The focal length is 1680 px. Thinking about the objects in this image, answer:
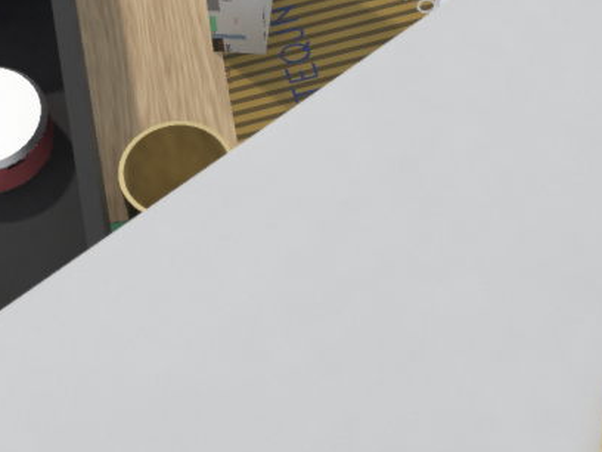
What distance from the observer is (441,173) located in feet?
1.733

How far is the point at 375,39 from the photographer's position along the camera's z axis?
1.165m

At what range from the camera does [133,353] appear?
500mm

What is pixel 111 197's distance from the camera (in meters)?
1.106
